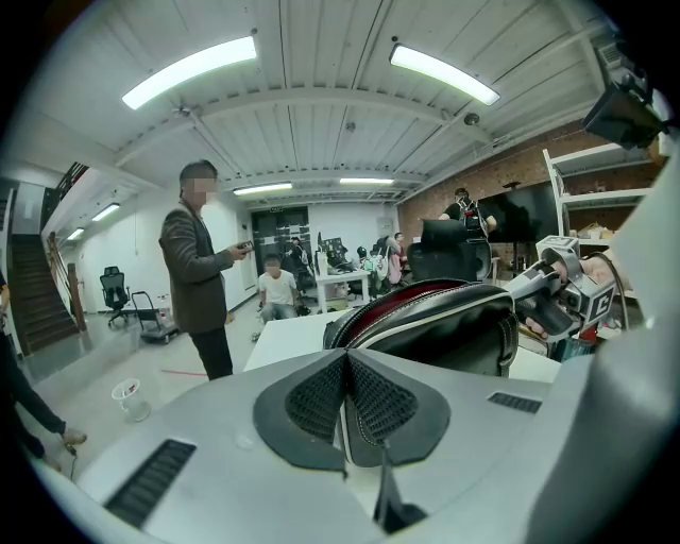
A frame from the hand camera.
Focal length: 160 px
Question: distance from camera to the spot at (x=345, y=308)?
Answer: Depth: 2744 millimetres.

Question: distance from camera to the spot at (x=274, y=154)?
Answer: Depth: 2293 millimetres.

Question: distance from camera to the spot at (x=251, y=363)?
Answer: Depth: 319 millimetres.

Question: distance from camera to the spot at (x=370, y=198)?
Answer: Depth: 4446 millimetres.

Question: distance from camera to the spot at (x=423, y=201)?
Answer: Depth: 3766 millimetres.

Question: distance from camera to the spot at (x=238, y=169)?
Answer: Depth: 2451 millimetres.

